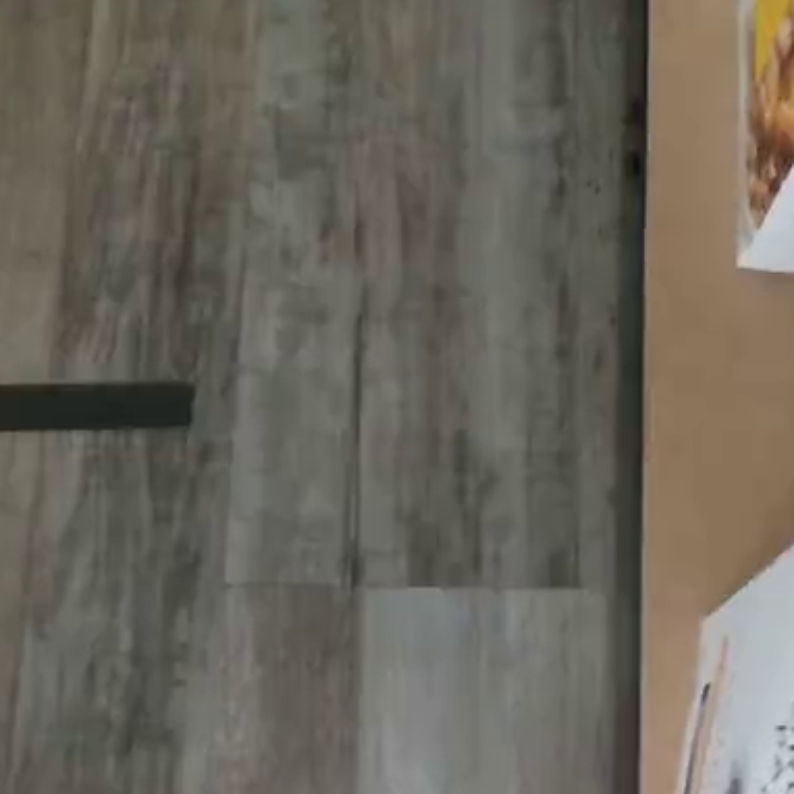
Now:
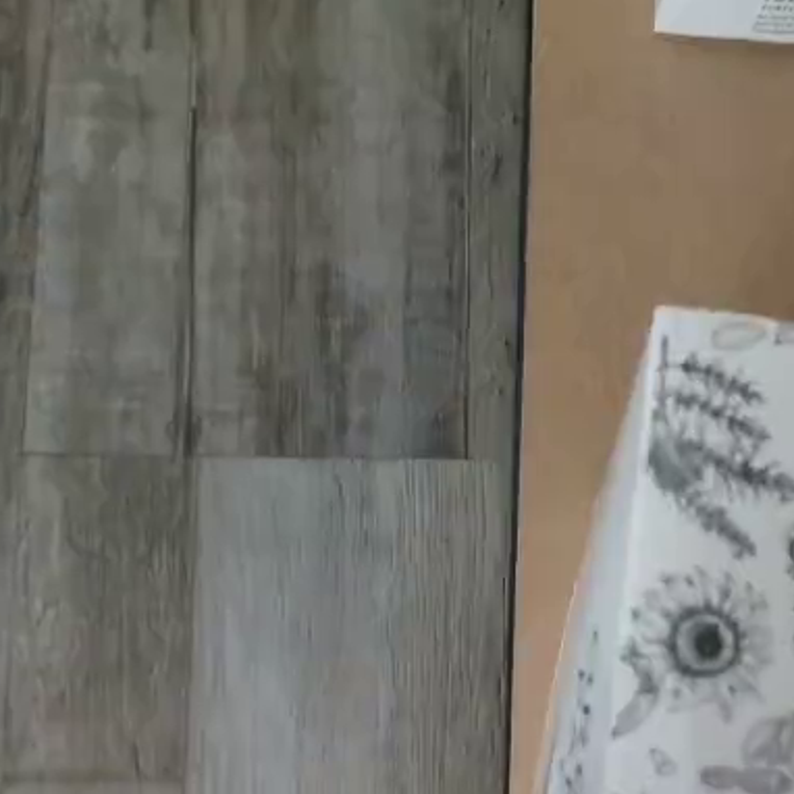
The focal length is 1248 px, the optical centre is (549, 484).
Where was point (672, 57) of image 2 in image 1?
[751, 286]
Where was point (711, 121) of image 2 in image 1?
[783, 334]
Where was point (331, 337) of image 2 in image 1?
[468, 491]
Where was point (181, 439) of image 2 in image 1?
[349, 573]
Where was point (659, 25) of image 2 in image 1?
[741, 263]
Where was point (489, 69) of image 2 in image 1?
[590, 281]
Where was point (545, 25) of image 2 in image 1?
[655, 262]
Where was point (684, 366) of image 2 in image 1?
out of view
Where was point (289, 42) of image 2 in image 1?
[433, 260]
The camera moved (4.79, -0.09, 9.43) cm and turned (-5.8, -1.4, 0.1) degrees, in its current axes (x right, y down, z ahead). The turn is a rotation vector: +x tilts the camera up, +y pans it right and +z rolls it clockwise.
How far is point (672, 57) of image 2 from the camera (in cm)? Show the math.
Match in image 1: (751, 286)
Lens distortion: small
With the camera's turn undone = (751, 286) rotated by (5.8, 1.4, -0.1) degrees = (787, 152)
Disparity in x = 787 - 672 = 115 px
Pixels from centre = 787 - 549 = 238 px
Depth = (focal length × move right - pixels from centre × move ahead) / disparity = (1248 × 4.79 - 238 × 9.43) / 115 = (5977.92 - 2244.34) / 115 = 3733.58 / 115 = 32.5 cm
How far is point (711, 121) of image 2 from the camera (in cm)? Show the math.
Match in image 1: (783, 334)
Lens distortion: small
With the camera's turn undone = (783, 334) rotated by (5.8, 1.4, -0.1) degrees = (819, 202)
Disparity in x = 819 - 711 = 108 px
Pixels from centre = 819 - 549 = 270 px
Depth = (focal length × move right - pixels from centre × move ahead) / disparity = (1248 × 4.79 - 270 × 9.43) / 108 = (5977.92 - 2546.1) / 108 = 3431.82 / 108 = 31.8 cm
